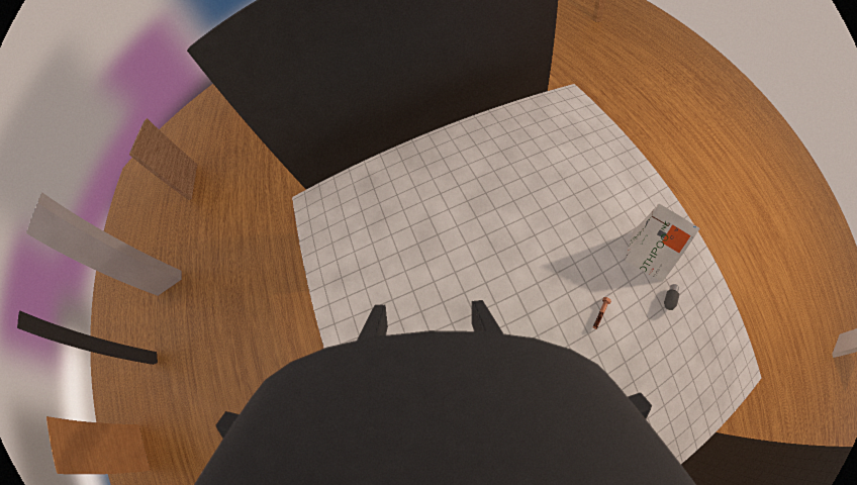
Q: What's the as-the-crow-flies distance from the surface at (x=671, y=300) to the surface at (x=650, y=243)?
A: approximately 9.5 cm
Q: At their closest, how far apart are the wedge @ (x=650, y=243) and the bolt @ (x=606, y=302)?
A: approximately 7.3 cm
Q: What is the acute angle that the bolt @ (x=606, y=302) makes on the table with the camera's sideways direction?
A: approximately 56°
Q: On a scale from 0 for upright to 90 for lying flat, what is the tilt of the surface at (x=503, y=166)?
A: approximately 90°
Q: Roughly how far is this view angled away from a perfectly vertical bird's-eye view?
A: approximately 25°
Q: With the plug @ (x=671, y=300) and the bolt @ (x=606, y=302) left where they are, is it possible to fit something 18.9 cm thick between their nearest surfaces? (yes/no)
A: no
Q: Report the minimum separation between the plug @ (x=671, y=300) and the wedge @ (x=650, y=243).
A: approximately 1.4 cm
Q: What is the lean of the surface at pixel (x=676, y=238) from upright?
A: approximately 32°
